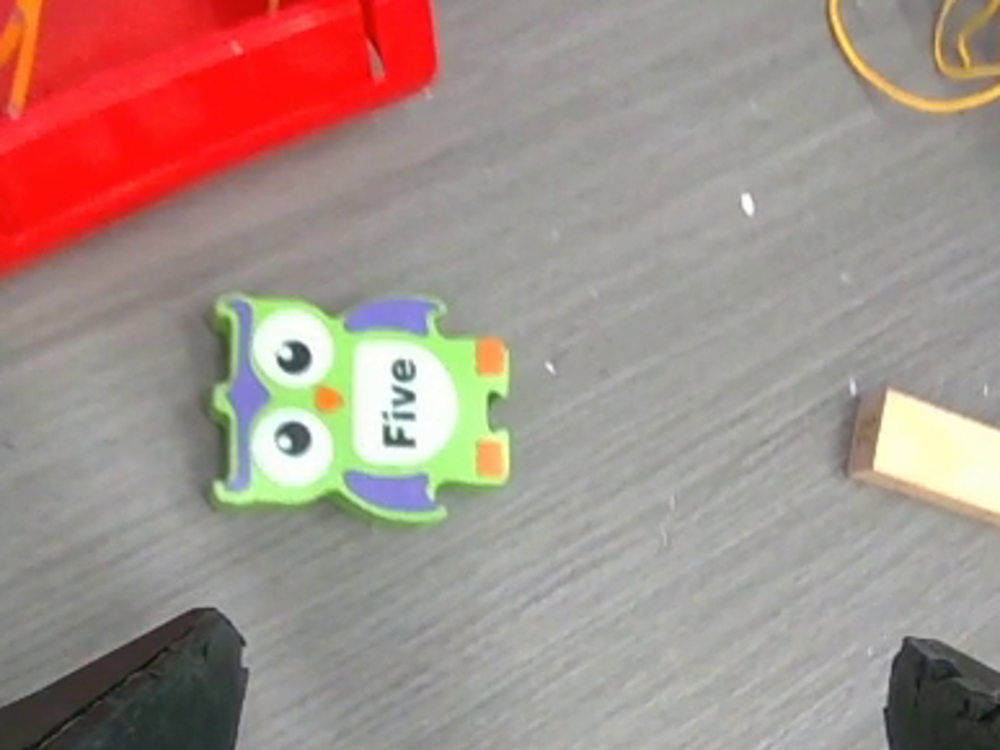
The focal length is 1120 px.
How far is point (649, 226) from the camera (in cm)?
31.4
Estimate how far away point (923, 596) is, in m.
0.336
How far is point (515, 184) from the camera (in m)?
0.301
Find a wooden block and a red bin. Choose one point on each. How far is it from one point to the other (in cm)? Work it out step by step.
Wooden block: at (928, 453), depth ≈ 32.4 cm
Red bin: at (153, 14), depth ≈ 26.9 cm
Offset in the image plane ≈ 22.9 cm
Depth offset = 32.4 - 26.9 = 5.5 cm
Straight-line distance = √(offset in the image plane² + depth offset²) = √(22.9² + 5.5²) = 23.6 cm
